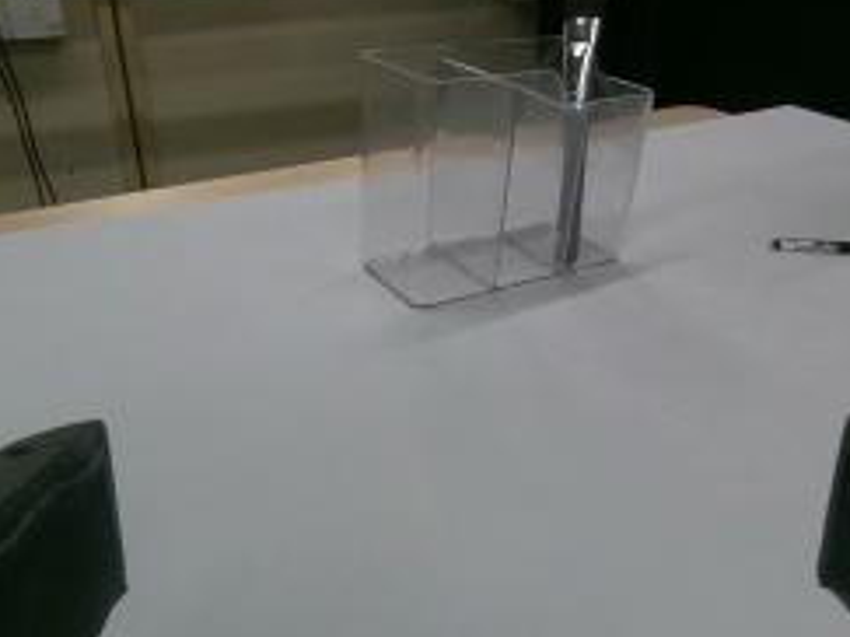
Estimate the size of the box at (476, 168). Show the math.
Actual span ≈ 13.2 cm
Opposite edges: (363, 184), (640, 145)
Span in the image = √((640 − 363)² + (184 − 145)²) = 280 px
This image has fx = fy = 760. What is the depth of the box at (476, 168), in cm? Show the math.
Depth = focal length × actual span / span in the image = 760 × 13.2 / 280 = 35.8 cm
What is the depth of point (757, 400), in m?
0.296
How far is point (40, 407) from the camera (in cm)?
28.1
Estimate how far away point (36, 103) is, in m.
1.321
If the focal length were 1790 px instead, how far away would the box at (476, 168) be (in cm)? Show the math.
Depth = focal length × actual span / span in the image = 1790 × 13.2 / 280 = 84.4 cm
